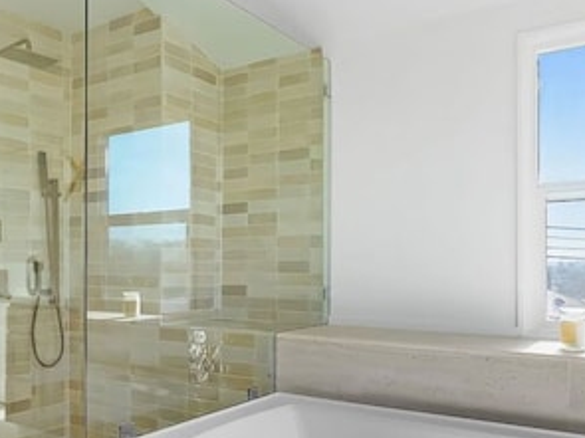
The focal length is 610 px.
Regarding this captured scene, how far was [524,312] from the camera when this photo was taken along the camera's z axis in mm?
2415

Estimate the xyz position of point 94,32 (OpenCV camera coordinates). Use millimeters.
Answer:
(-669, -621, 2118)

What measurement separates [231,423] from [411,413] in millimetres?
645

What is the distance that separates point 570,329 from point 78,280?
1.74 metres

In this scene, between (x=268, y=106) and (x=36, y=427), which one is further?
(x=268, y=106)

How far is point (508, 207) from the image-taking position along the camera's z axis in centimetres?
247

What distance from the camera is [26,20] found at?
2.32 meters

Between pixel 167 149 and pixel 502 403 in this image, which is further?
pixel 167 149

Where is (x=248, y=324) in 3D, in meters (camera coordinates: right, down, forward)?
(-0.19, 0.47, 2.63)

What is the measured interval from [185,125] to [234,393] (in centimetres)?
114

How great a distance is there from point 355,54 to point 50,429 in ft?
6.78

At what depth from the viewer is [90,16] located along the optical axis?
2.09 metres

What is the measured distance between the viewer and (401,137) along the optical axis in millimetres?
2742

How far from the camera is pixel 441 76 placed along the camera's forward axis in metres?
2.67

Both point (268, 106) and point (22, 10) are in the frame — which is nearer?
point (22, 10)

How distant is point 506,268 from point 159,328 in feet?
4.66

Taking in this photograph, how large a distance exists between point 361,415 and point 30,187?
1.49 metres

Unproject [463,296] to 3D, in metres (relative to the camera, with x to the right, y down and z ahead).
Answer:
(0.72, 0.33, 2.54)

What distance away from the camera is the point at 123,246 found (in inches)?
86.5

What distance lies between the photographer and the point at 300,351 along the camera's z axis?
251 cm

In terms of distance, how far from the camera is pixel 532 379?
6.65 ft
